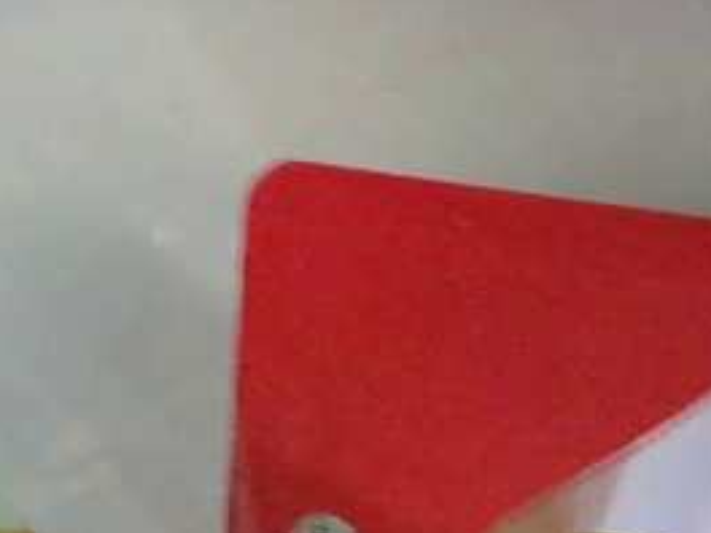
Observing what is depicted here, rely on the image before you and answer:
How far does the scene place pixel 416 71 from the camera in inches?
6.68

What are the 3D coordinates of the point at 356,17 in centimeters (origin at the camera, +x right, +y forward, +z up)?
(0.0, 17.6, 4.2)

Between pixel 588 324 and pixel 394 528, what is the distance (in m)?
0.038

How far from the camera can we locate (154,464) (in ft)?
0.895

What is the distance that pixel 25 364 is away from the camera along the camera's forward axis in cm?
32.1

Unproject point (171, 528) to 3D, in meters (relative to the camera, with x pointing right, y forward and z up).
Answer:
(-0.048, 0.275, -0.068)

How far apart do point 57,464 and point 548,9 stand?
0.755 feet

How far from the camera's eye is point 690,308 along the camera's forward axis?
0.420 feet

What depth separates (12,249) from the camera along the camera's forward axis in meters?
0.306

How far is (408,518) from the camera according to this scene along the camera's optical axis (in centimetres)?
14.2

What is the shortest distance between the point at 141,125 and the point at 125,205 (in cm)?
2.4

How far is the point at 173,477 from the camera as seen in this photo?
267 mm

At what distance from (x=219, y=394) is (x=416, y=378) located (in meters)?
0.113

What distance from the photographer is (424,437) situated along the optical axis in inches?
5.44

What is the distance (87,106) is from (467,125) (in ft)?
0.396

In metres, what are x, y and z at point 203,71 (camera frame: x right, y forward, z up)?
(-0.031, 0.212, 0.040)

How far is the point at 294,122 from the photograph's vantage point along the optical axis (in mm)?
195

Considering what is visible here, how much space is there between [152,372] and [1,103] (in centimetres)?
8.9
